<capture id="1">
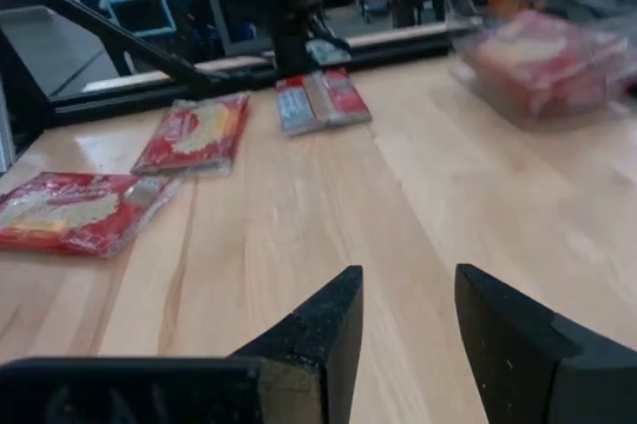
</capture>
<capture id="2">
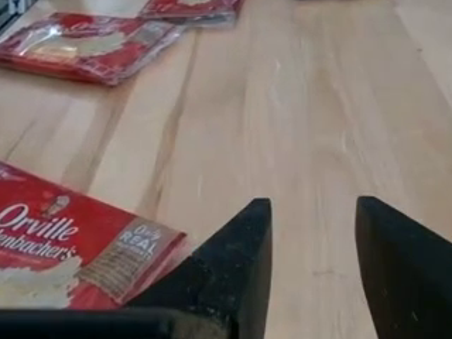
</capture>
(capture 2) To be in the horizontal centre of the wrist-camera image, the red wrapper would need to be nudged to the right.
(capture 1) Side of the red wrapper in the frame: right.
